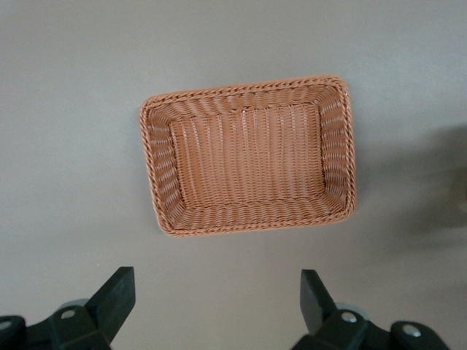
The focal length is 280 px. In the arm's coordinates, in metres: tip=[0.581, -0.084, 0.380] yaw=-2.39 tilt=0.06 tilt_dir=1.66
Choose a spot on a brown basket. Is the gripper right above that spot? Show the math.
Brown basket: pixel (249, 157)
Spot straight below the gripper: (238, 183)
Error right in the picture ≈ 0.021 m
Error up in the picture ≈ 0.050 m
Picture right, in the arm's axes = (cos(yaw), sin(yaw)) = (cos(-2.39), sin(-2.39)) = (-0.731, -0.683)
Picture up, in the arm's axes = (-sin(yaw), cos(yaw)) = (0.683, -0.731)
Move = error right · picture right + error up · picture up = 0.021 · (-0.731, -0.683) + 0.050 · (0.683, -0.731) = (0.019, -0.051) m
Goal = tip + move = (0.581, -0.084) + (0.019, -0.051) = (0.600, -0.135) m
Distance to move = √(0.019² + (-0.051)²) = 0.054 m
Lined up (within 0.02 m)? 0.054 ≥ 0.02, so no
